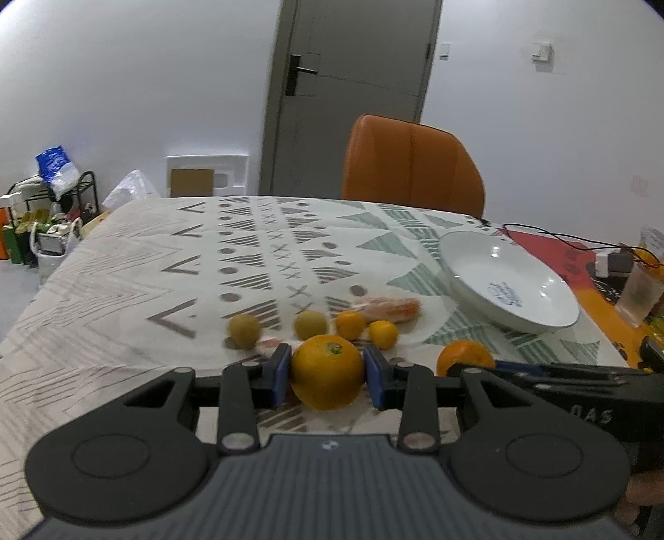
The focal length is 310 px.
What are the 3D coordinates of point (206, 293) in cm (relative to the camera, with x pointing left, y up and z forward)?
(11.1, -1.5, 26.5)

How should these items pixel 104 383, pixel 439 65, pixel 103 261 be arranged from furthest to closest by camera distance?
pixel 439 65 > pixel 103 261 > pixel 104 383

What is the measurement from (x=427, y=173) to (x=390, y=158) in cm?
14.1

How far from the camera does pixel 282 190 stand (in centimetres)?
168.6

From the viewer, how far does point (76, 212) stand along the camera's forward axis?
1.251m

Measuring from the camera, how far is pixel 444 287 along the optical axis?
1.117ft

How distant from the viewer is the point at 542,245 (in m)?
0.584

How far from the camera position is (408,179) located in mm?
826

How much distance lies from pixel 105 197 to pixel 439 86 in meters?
2.007

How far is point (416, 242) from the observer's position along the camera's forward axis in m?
0.431

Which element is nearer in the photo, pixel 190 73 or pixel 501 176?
pixel 501 176

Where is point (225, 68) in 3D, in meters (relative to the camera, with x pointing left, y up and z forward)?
(0.531, 1.060, 1.244)

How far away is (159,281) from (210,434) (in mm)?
173

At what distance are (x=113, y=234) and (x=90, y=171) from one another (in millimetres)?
1465

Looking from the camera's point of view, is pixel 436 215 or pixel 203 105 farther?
pixel 203 105

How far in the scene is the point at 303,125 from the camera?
1515mm

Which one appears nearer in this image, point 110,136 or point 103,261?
point 103,261

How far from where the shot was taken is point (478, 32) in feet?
3.320

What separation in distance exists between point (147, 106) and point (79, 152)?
0.502m

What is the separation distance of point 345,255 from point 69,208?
5.750ft

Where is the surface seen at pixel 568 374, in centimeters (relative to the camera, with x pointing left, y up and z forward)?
(-16.2, -6.5, 15.5)

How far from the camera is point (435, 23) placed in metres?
1.264

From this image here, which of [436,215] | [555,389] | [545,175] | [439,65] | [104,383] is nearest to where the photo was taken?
[555,389]
